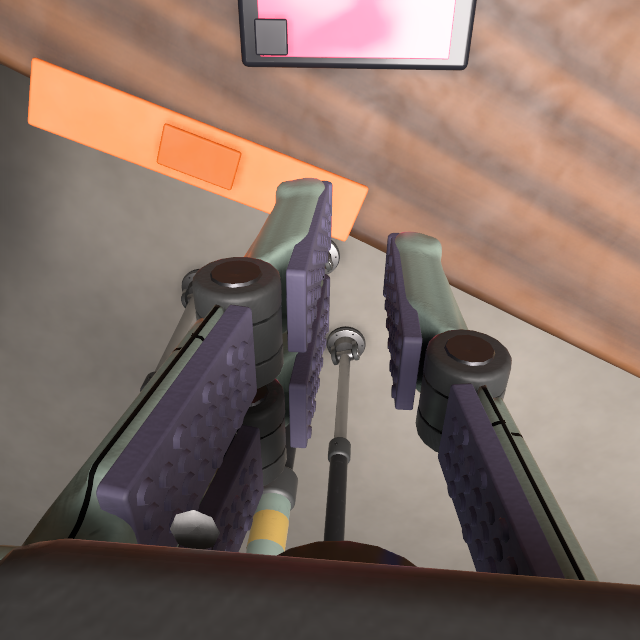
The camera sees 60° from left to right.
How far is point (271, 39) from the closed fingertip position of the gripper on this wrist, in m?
0.296

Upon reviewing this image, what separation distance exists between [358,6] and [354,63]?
0.034m

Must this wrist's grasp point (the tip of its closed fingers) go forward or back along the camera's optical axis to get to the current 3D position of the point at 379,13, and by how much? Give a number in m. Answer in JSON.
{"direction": "forward", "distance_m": 0.222}

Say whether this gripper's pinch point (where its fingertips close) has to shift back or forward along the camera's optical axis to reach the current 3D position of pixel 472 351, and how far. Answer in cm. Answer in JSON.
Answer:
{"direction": "back", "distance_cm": 3.6}

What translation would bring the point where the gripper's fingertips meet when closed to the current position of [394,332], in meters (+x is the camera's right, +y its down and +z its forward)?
(0.007, 0.009, -0.019)

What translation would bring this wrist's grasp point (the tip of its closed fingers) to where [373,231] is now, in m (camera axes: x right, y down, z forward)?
(0.035, -0.066, 0.316)

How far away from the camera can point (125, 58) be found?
39.0cm

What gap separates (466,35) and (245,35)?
0.146 m

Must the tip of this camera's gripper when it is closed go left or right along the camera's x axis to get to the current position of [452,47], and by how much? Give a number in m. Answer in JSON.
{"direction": "right", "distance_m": 0.079}

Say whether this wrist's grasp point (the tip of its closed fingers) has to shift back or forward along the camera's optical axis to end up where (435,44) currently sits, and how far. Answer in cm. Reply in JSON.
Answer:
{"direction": "forward", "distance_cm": 22.9}

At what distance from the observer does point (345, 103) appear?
0.396 metres

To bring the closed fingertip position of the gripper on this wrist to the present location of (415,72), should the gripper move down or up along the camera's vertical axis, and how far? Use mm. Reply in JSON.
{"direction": "up", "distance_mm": 166}

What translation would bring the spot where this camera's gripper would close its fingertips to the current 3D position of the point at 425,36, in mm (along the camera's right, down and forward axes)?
(60, -179, 227)

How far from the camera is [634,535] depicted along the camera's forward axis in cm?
171.2

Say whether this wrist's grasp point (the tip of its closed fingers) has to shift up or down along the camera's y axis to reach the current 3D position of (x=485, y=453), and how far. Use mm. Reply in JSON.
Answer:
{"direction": "down", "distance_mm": 25}

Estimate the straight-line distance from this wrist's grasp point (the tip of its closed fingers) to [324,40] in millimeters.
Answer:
294

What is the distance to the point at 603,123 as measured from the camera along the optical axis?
0.390 meters

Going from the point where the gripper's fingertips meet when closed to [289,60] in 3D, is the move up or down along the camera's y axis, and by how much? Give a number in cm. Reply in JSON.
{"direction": "up", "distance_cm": 17.1}

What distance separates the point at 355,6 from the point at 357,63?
0.034 meters

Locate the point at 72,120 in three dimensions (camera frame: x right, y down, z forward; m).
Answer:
(-0.185, -0.149, 0.411)
